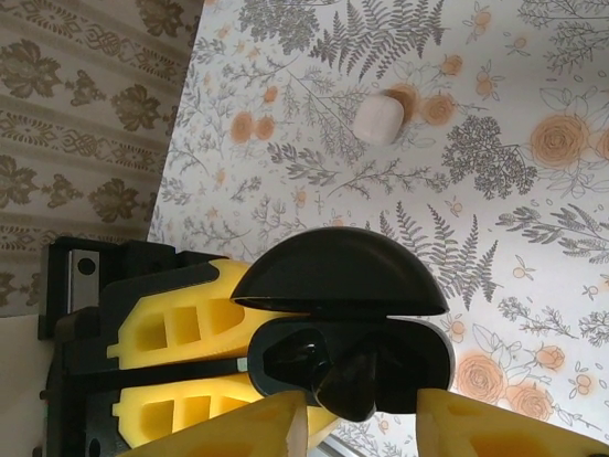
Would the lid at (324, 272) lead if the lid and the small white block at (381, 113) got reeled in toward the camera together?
yes
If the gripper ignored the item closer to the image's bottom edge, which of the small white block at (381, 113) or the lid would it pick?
the small white block
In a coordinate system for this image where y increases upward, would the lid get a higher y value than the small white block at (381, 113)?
no
